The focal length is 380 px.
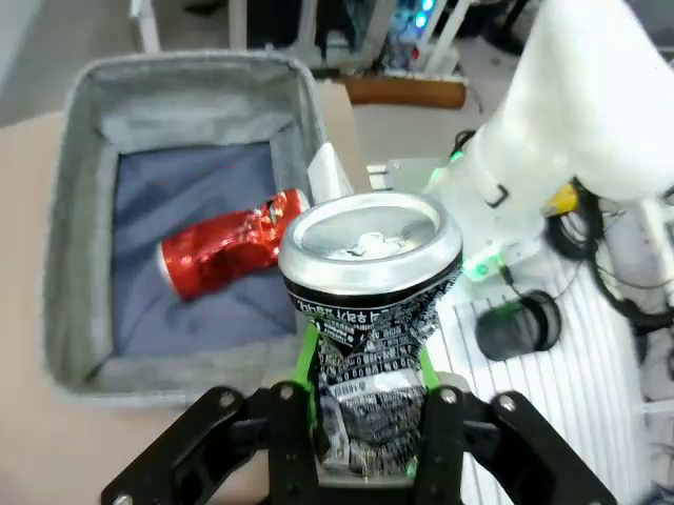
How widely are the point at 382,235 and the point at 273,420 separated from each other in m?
0.06

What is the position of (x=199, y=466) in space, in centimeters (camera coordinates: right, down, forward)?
(-3.6, 5.5, 8.6)

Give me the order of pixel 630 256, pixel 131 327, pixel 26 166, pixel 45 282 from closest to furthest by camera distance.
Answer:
pixel 45 282, pixel 131 327, pixel 26 166, pixel 630 256

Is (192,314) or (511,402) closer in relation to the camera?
(511,402)

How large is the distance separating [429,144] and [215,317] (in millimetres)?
1473

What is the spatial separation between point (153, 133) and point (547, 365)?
63.9cm

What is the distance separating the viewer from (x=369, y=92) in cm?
155.9

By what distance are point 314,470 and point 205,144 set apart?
1.205ft

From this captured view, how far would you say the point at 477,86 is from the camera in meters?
1.81

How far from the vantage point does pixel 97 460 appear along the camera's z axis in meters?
0.26

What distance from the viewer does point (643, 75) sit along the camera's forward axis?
0.572 feet

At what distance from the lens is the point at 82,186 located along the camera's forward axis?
0.29m

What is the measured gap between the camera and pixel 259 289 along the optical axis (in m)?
0.34

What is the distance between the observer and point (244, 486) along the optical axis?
27.6 centimetres

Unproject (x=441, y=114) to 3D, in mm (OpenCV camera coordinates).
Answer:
(495, -682, 1676)

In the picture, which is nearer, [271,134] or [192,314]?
[192,314]

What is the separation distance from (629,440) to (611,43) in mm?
680

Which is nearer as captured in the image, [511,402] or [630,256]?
[511,402]

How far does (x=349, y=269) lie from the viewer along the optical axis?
0.329 ft

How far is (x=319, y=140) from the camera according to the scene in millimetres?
308

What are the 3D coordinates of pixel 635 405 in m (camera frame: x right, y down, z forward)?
(0.574, 0.283, 0.533)

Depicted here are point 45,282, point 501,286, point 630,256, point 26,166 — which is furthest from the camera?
point 630,256

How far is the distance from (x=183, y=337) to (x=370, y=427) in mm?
243
